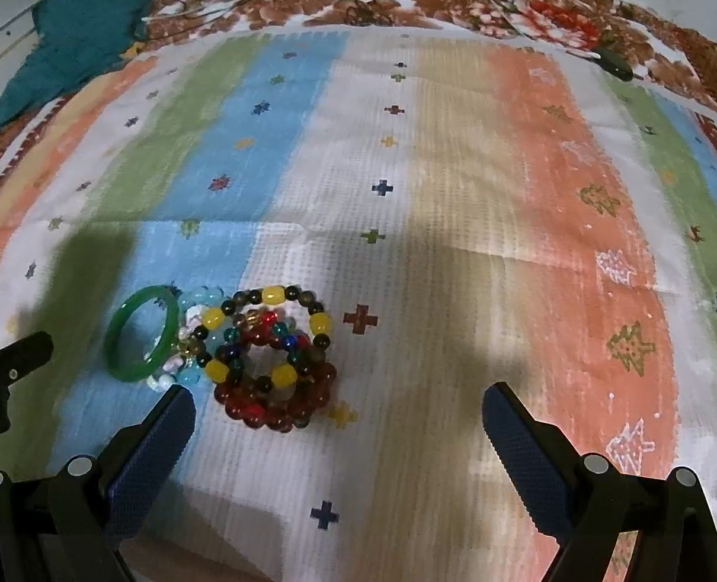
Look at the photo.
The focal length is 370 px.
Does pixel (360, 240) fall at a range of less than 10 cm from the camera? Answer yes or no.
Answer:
no
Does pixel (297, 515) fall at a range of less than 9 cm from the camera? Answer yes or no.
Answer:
no
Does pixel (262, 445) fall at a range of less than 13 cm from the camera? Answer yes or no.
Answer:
no
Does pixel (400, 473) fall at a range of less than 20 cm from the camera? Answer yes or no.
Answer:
yes
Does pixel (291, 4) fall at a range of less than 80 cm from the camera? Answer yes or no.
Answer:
yes
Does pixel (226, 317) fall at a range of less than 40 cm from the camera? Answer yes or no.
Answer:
yes
